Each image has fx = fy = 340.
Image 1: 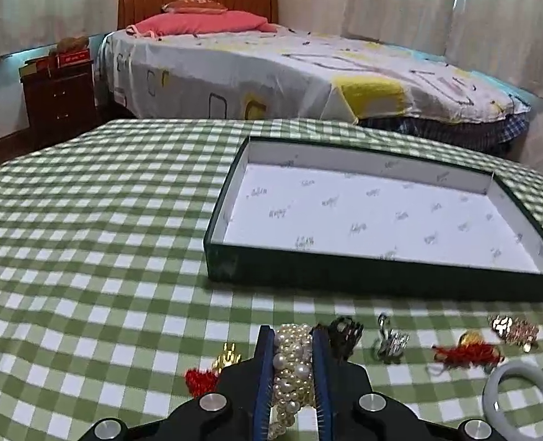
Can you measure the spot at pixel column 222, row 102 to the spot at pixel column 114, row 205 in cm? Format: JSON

{"estimate_cm": 64.9}

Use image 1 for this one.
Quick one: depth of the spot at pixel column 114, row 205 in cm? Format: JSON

{"estimate_cm": 32.9}

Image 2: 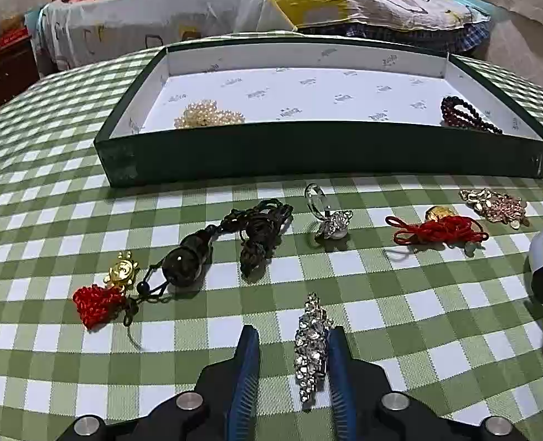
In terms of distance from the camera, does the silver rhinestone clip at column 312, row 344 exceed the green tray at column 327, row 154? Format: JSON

{"estimate": false}

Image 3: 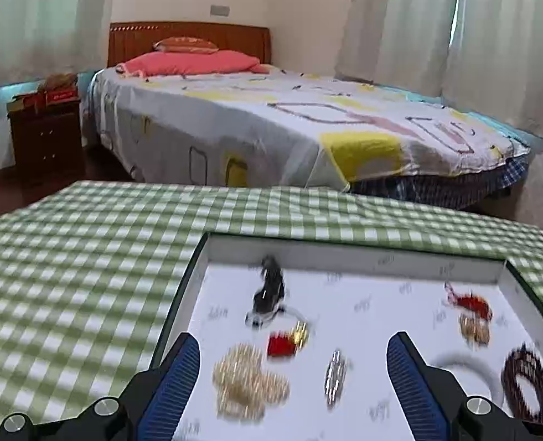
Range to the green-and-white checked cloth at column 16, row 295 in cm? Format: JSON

{"estimate_cm": 26.2}

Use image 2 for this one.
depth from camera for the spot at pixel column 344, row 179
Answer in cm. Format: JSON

{"estimate_cm": 20.3}

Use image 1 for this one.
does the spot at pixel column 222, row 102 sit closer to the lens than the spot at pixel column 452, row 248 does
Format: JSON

{"estimate": false}

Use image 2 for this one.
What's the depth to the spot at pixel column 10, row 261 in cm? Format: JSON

{"estimate_cm": 16.0}

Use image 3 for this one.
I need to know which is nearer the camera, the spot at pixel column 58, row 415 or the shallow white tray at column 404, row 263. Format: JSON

{"estimate": "spot at pixel column 58, row 415"}

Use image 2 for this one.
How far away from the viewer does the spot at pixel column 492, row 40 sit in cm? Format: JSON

{"estimate_cm": 131.0}

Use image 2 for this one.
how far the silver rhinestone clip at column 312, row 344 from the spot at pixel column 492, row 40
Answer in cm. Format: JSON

{"estimate_cm": 190.5}

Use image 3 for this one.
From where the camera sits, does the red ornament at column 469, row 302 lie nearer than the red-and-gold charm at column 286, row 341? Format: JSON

{"estimate": false}

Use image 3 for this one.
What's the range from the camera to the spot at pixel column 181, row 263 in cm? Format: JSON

{"estimate_cm": 33.4}

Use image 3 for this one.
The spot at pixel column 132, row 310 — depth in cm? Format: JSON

{"estimate_cm": 26.6}

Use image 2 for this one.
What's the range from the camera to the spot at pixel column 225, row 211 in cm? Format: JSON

{"estimate_cm": 18.4}

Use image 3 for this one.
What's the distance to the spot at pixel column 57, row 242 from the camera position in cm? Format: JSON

{"estimate_cm": 34.9}

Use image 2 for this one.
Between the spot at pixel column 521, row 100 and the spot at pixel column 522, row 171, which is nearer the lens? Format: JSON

{"estimate": "spot at pixel column 522, row 171"}

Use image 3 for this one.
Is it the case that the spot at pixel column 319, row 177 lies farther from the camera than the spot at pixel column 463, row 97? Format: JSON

{"estimate": false}

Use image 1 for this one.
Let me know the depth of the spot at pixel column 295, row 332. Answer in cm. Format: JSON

{"estimate_cm": 12.7}

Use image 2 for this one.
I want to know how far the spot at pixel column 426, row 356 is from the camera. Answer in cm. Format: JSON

{"estimate_cm": 12.0}

